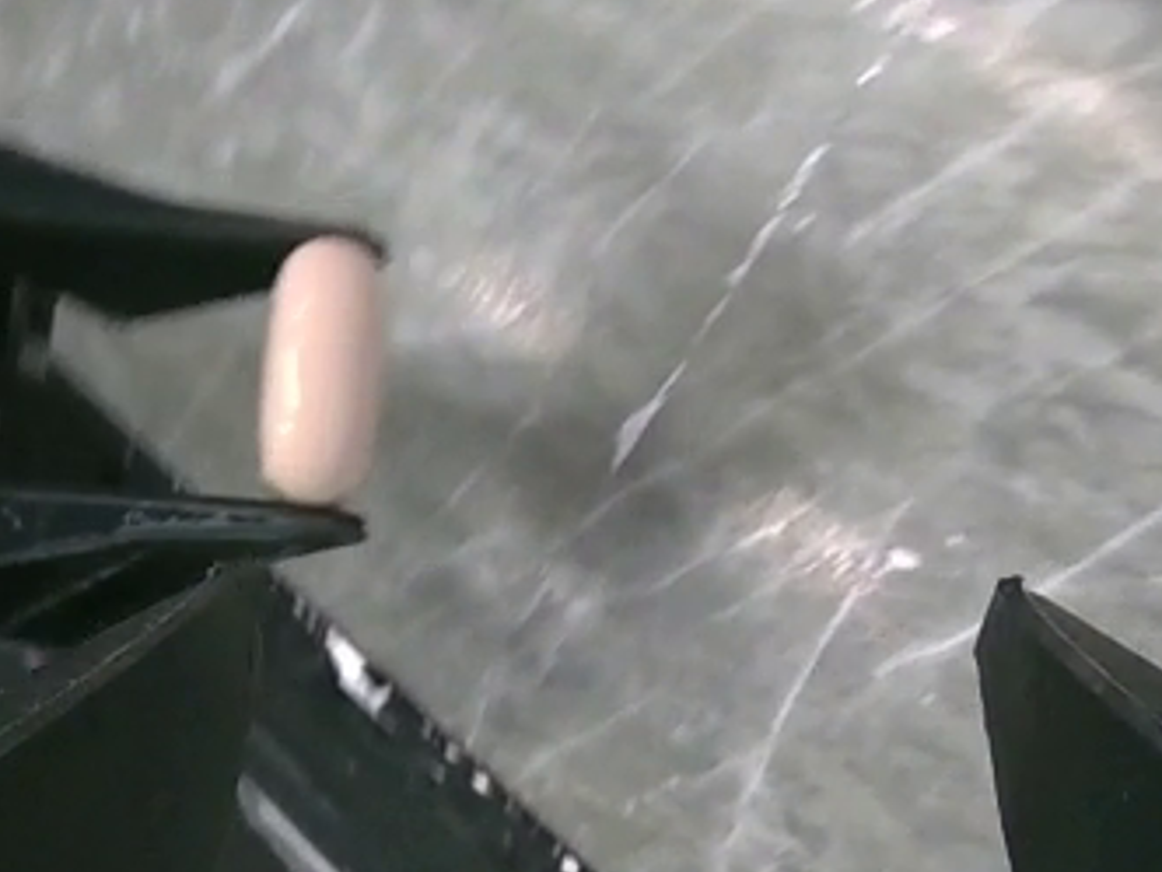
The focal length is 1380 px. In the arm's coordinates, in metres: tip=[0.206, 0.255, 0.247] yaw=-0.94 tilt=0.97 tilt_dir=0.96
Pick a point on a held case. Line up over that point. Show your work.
Held case: at (320, 369)
Spot straight below the gripper: (1028, 535)
Offset right in the picture ≈ -0.101 m
Offset up in the picture ≈ 0.036 m
Picture right, in the arm's axes = (cos(yaw), sin(yaw)) = (cos(-0.94), sin(-0.94)) = (0.590, -0.808)
Picture up, in the arm's axes = (-sin(yaw), cos(yaw)) = (0.808, 0.590)
Move = offset right × picture right + offset up × picture up = -0.101 × (0.590, -0.808) + 0.036 × (0.808, 0.590) = (-0.031, 0.103) m
Goal = tip + move = (0.206, 0.255) + (-0.031, 0.103) = (0.175, 0.358) m
Distance to move = √((-0.031)² + 0.103²) = 0.108 m
Lined up before moving (within 0.02 m)? 0.108 ≥ 0.02, so no
